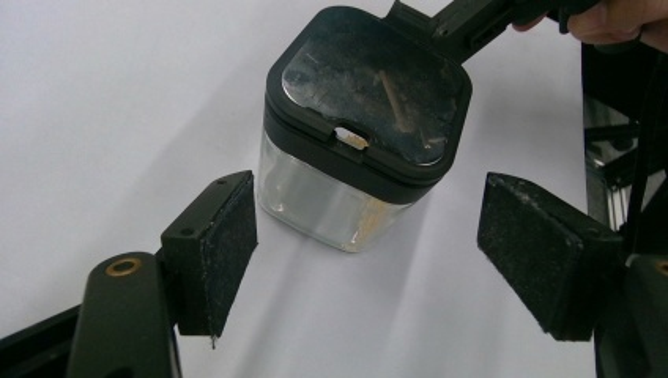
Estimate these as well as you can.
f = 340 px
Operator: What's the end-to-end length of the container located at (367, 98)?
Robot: Around 106 millimetres
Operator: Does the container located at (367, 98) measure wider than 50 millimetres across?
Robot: Yep
